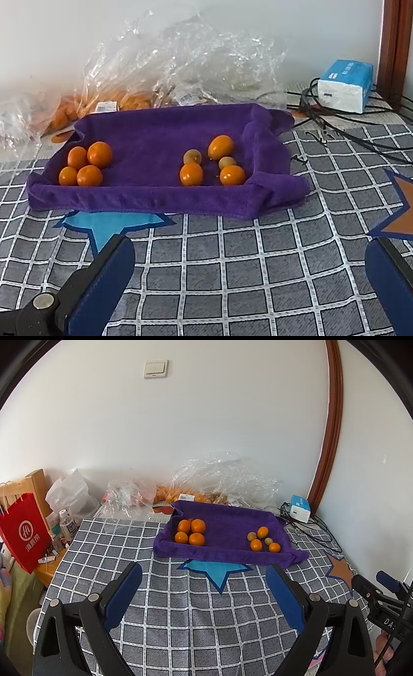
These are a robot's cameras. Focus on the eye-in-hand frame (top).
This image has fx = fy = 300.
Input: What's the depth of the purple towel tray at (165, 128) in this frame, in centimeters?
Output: 53.5
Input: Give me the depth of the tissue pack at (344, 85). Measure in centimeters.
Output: 49.2
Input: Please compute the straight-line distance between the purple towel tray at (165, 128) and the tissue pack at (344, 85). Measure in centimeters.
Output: 33.4
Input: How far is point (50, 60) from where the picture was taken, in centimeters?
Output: 63.8
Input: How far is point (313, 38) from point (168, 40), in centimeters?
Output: 31.7
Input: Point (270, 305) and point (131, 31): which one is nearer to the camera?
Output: point (270, 305)
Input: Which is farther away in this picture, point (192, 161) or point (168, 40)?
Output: point (168, 40)
